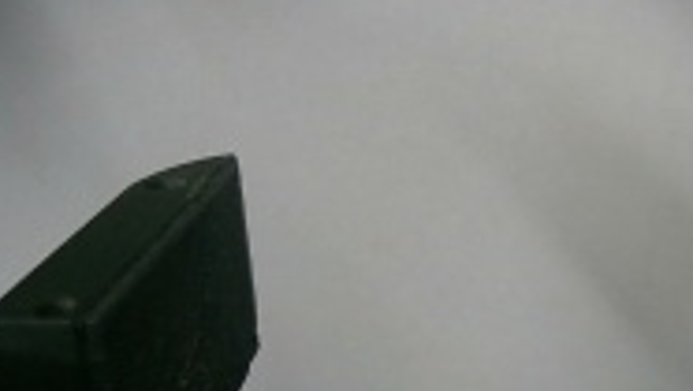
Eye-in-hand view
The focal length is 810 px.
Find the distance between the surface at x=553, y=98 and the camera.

19.9 cm

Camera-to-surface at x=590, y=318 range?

17.0 cm

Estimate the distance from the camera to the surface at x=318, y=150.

22.3 cm

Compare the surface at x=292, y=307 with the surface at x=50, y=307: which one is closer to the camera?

the surface at x=50, y=307

